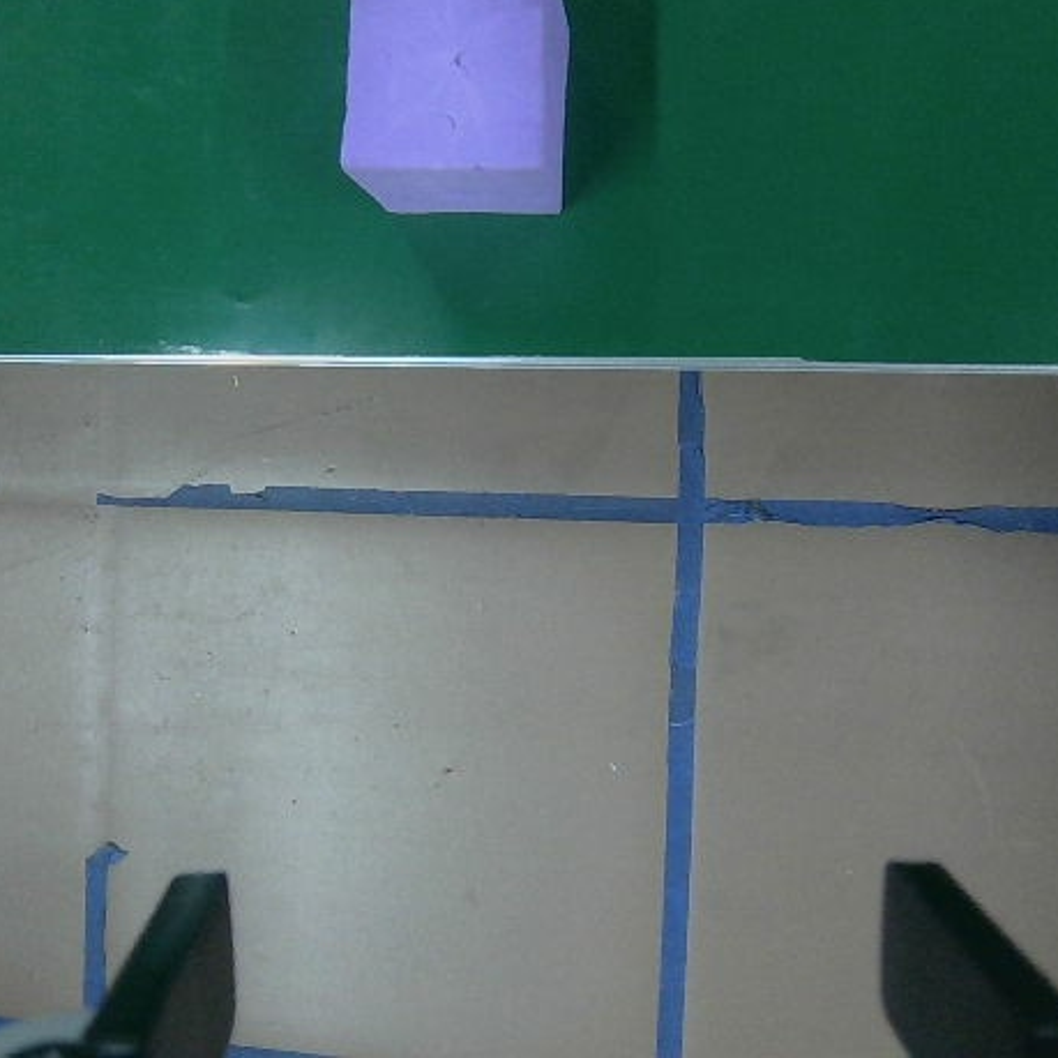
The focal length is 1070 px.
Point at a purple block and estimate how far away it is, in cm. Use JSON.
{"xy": [455, 79], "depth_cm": 30.0}
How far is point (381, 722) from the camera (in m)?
0.447
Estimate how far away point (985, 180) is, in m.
0.334
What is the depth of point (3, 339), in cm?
38.3
